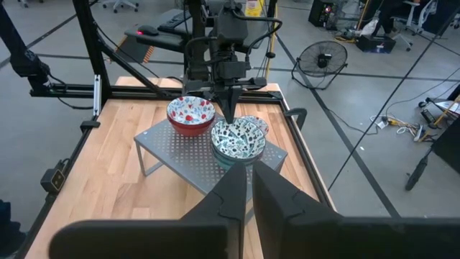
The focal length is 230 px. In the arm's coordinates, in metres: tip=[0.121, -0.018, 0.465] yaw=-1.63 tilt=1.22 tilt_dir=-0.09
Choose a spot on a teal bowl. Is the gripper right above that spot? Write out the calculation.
Teal bowl: at (238, 138)
Spot straight below the gripper: below the picture
Gap right in the picture ≈ 0.036 m
Gap up in the picture ≈ 0.296 m
Picture right, in the arm's axes = (cos(yaw), sin(yaw)) = (cos(-1.63), sin(-1.63)) = (-0.059, -0.998)
Picture up, in the arm's axes = (-sin(yaw), cos(yaw)) = (0.998, -0.059)
Move = gap right * picture right + gap up * picture up = 0.036 * (-0.059, -0.998) + 0.296 * (0.998, -0.059) = (0.293, -0.053) m
Target = tip + move = (0.121, -0.018) + (0.293, -0.053) = (0.414, -0.071) m
Length of the move = sqrt(0.293^2 + (-0.053)^2) = 0.298 m
Lined up (within 0.02 m)? 0.298 >= 0.02, so no
